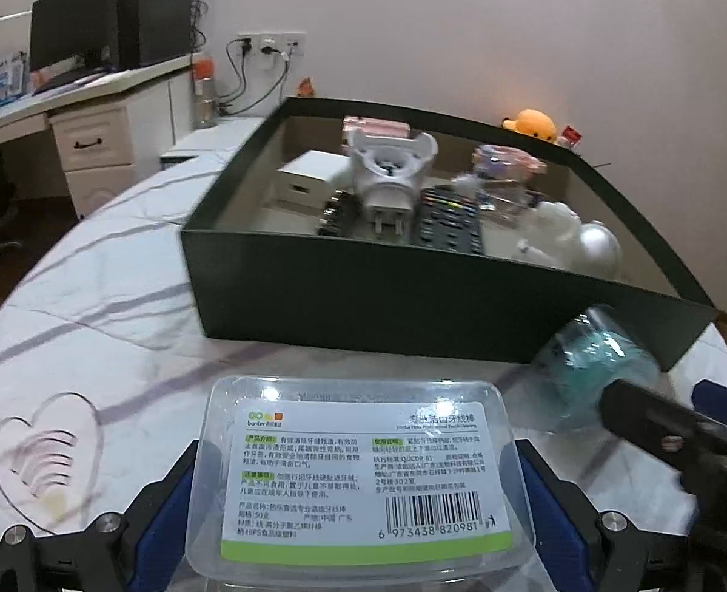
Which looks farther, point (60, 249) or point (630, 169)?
point (630, 169)

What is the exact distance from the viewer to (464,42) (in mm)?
1060

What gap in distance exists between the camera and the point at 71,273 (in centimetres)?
17.3

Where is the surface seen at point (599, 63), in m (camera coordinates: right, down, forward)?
(0.884, -0.916, 1.004)

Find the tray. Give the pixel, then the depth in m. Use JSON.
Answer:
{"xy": [427, 311], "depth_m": 0.145}

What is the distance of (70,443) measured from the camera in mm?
104

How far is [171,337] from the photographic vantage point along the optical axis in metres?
0.15

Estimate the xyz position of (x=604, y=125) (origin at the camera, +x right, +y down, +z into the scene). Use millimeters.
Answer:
(963, -717, 1167)

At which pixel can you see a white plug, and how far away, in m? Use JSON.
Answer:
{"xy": [391, 177], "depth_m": 0.220}

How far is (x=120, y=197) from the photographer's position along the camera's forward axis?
0.826ft

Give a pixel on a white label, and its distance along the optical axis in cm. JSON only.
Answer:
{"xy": [361, 475], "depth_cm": 8.4}

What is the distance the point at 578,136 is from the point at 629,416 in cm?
147.2

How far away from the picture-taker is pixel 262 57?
112.8 cm

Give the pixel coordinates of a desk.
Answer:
(63, 116)

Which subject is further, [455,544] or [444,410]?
[444,410]

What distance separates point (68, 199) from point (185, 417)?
2.19 metres

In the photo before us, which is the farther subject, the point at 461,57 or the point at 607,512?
the point at 461,57

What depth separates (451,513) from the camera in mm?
78

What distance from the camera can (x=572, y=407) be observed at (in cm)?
12.6

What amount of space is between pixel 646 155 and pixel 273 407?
179.5 centimetres

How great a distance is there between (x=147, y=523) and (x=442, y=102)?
1.43 meters
